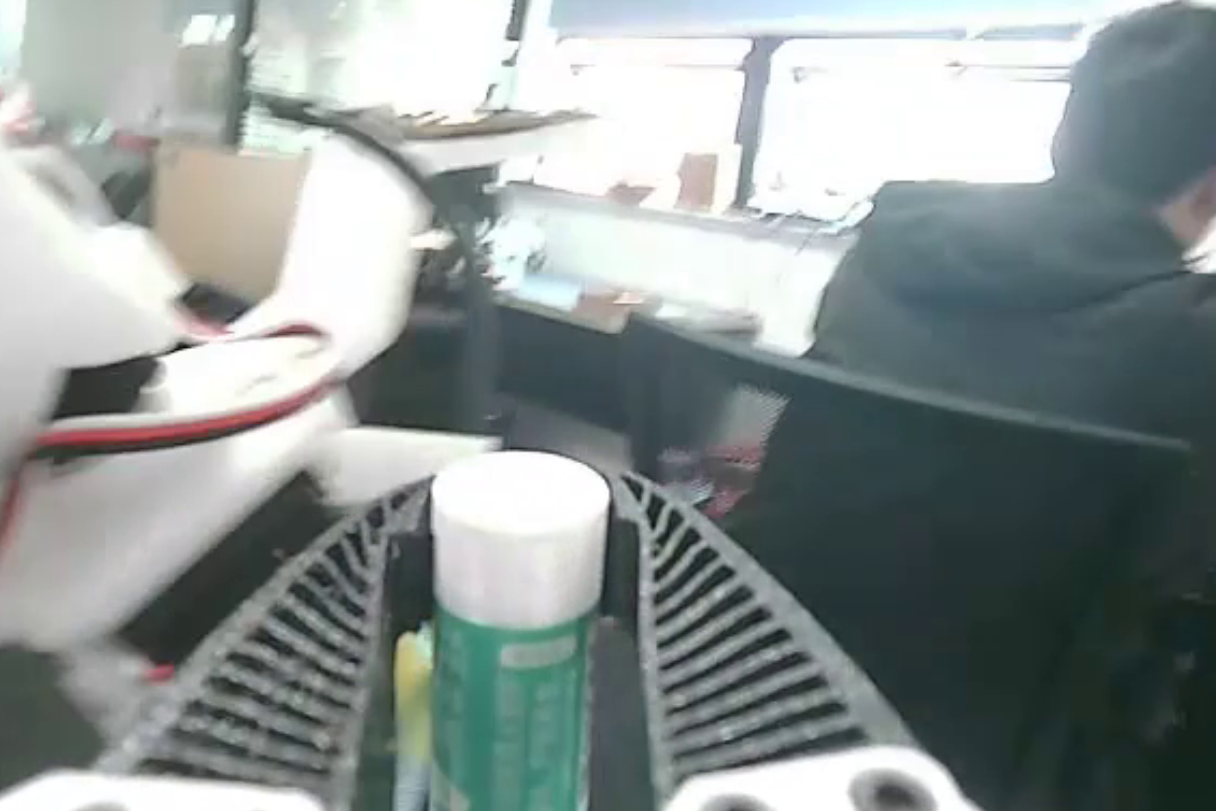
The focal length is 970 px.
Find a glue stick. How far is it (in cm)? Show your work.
Position in the image: (517, 519)
Opposite edges: (436, 654), (589, 655)
Size in the image = √((589 − 436)² + (655 − 654)²) = 153 px
Real size ≈ 2.0 cm
Depth = focal length × real size / size in the image = 970 × 2.0 / 153 = 12.7 cm
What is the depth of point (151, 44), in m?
2.673
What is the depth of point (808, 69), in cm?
225.8
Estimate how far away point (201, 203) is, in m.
2.206
